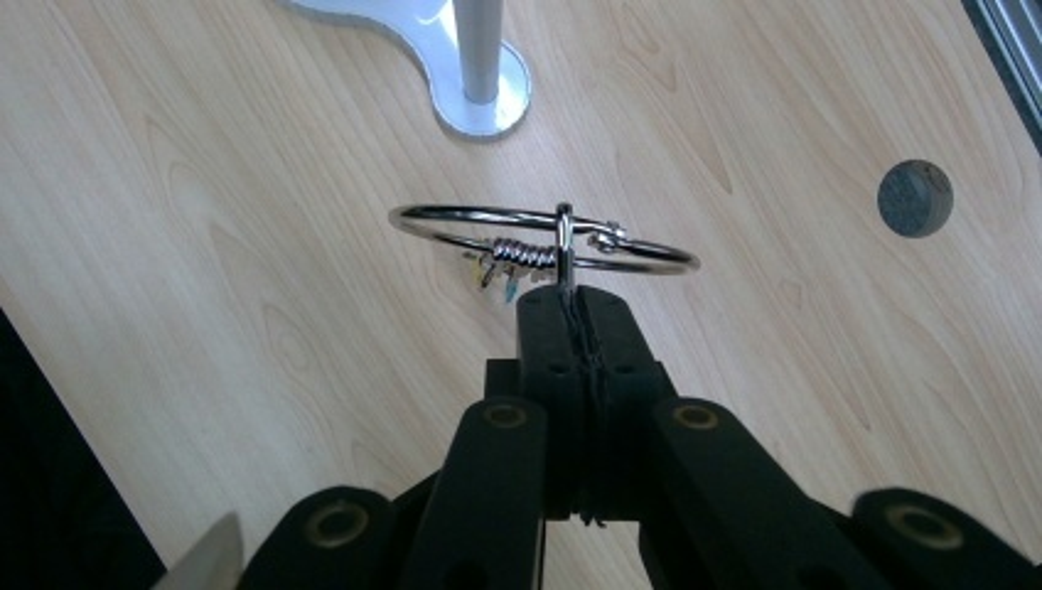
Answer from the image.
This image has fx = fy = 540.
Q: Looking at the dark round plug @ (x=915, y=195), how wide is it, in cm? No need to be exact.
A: Roughly 5 cm.
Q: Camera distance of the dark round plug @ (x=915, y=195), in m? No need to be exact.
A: Roughly 0.34 m.
